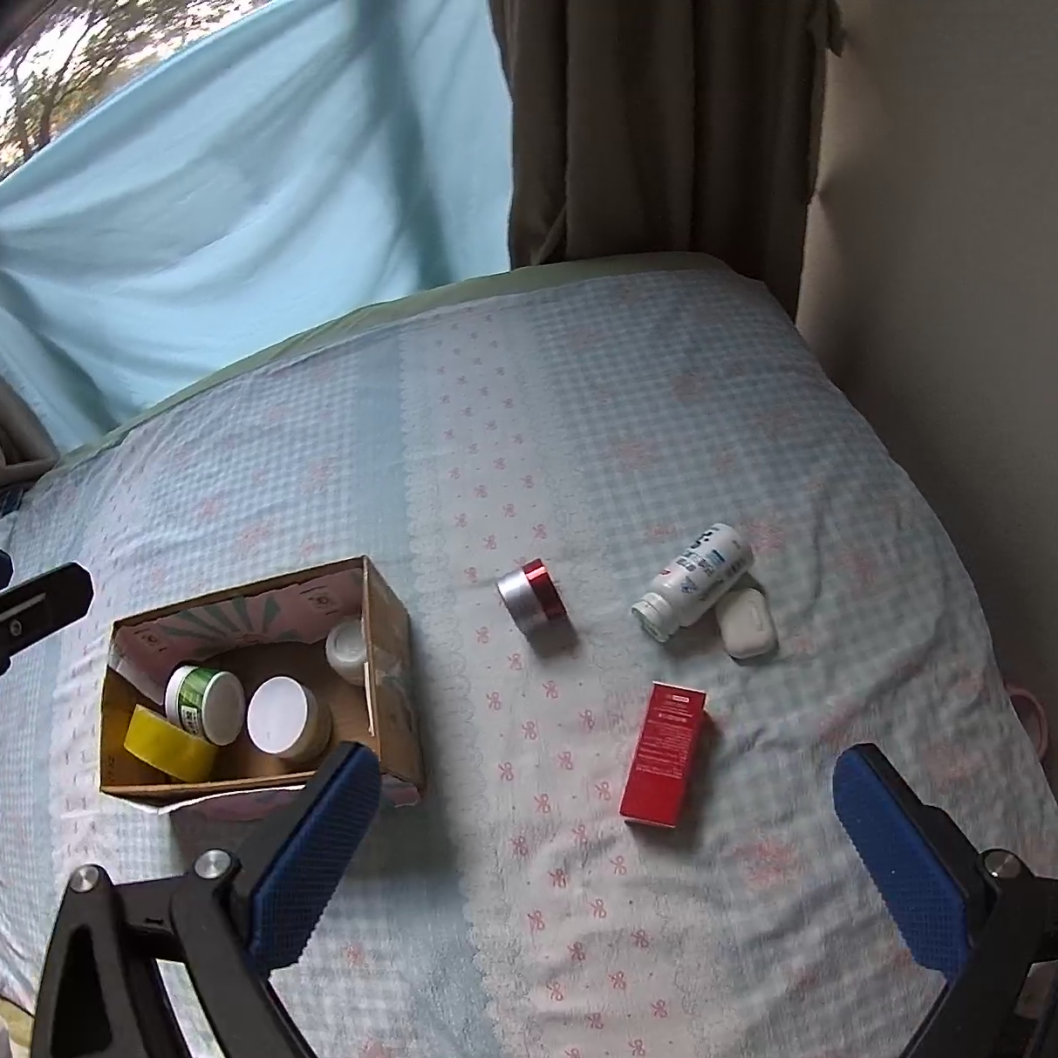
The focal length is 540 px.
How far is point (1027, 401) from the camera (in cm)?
42.7
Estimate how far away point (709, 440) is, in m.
0.533
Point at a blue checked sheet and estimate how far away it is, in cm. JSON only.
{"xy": [604, 419], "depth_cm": 55.4}
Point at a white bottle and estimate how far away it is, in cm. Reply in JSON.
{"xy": [696, 581], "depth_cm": 42.0}
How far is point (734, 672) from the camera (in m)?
0.429
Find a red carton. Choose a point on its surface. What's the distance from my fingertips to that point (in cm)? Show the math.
Where the fingertips would meet: at (609, 745), depth: about 12.9 cm
Red carton: at (665, 766), depth: about 36.4 cm
Ahead = object depth - fingertip depth = 36.4 - 12.9 = 23.5 cm
Right of the fingertips: about 4.2 cm
Down from the fingertips: about 8.3 cm
Total distance = sqrt(ahead^2 + right^2 + down^2) = sqrt(23.5^2 + 4.2^2 + 8.3^2) = 25.3 cm
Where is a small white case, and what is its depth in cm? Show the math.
Location: (748, 624)
Edges: (736, 589), (755, 659)
Apparent size = sqrt((755 - 736)^2 + (659 - 589)^2) = 73 px
True size: about 6.1 cm
Distance = focal length * true size / apparent size = 540 * 6.1 / 73 = 45.1 cm
